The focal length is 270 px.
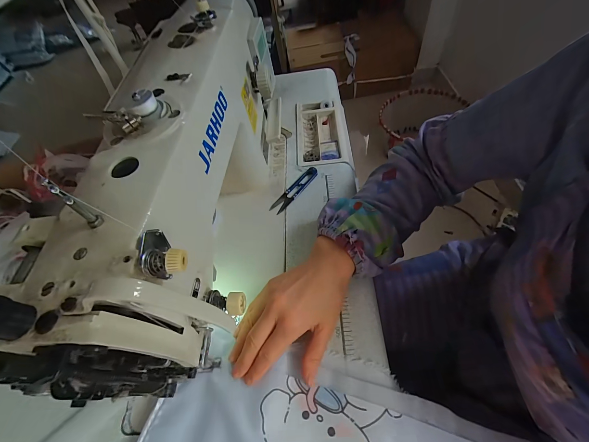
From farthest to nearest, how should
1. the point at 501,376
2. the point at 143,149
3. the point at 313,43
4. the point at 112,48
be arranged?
the point at 313,43
the point at 112,48
the point at 501,376
the point at 143,149

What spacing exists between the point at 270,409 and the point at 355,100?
1.813 metres

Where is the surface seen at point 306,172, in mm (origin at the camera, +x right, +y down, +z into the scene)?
(21, -84, 462)

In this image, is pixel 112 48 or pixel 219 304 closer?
pixel 219 304

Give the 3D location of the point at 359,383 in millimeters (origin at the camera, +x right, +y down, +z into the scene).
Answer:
(70, 174, 288)

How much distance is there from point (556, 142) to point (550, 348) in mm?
188

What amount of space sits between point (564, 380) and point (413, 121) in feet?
4.817

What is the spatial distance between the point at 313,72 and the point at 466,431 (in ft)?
2.258

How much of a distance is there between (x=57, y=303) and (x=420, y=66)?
6.468ft

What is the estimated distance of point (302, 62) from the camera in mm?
1563

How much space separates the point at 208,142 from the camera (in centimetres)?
25.3

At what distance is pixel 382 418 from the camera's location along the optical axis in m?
0.269

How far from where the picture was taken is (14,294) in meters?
0.154

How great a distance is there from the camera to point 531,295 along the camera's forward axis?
255 mm

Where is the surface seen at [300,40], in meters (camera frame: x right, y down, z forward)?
(0.039, -1.183, 1.757)

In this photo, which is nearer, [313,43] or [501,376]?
[501,376]

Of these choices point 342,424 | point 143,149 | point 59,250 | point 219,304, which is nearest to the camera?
point 59,250

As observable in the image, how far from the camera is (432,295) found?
46.0 cm

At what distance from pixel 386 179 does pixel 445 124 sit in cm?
9.9

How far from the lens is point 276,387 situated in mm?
293

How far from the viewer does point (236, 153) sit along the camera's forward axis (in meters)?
0.403

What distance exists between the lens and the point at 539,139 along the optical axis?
0.258 meters

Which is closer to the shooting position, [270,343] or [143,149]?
[143,149]
